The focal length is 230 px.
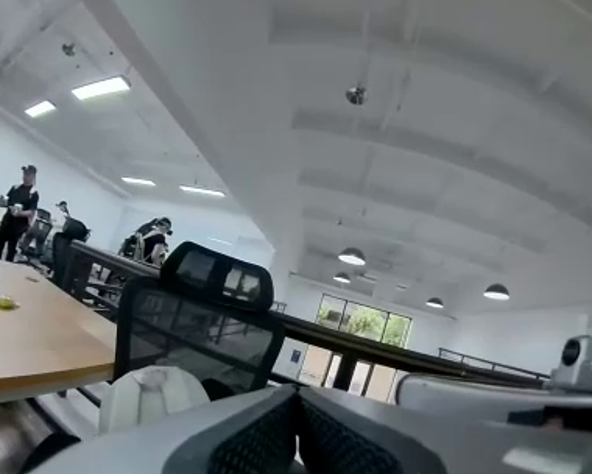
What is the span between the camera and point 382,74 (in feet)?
7.75

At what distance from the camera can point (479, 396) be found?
0.247 feet

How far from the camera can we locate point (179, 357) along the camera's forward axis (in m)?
0.60

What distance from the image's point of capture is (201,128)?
1810mm

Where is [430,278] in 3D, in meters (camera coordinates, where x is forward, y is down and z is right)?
(6.345, 1.131, 3.978)

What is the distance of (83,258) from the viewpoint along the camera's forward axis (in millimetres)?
1042

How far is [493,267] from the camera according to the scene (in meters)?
4.91

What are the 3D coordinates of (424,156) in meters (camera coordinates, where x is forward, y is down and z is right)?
(3.189, -1.205, 1.861)

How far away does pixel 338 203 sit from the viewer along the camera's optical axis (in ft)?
15.68

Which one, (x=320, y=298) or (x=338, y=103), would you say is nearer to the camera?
(x=338, y=103)

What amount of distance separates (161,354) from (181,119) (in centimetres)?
178.5

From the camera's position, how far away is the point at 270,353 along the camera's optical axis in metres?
0.71

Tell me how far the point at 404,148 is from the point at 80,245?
375.0 cm

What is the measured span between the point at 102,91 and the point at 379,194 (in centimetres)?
453.6

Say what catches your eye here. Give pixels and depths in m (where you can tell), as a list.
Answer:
- chair (211, 314): 0.674 m
- bag (147, 398)

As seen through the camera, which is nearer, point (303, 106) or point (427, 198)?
point (303, 106)

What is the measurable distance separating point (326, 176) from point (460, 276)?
4.91 metres

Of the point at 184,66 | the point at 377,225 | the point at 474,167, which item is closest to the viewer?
the point at 184,66
